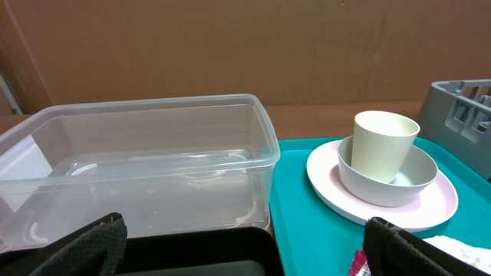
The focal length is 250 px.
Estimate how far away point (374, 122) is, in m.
0.327
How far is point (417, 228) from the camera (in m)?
0.263
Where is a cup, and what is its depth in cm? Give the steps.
Pixel: (376, 157)
Opposite edges: (354, 134), (406, 155)
Size in pixels = sqrt((406 - 354)^2 + (155 - 134)^2) = 56 px
True size ≈ 6.9 cm
Distance from the camera = focal length * true size / size in pixels = 250 * 6.9 / 56 = 30.8 cm
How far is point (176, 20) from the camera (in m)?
0.511
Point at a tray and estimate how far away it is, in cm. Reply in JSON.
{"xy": [319, 238], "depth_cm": 27.3}
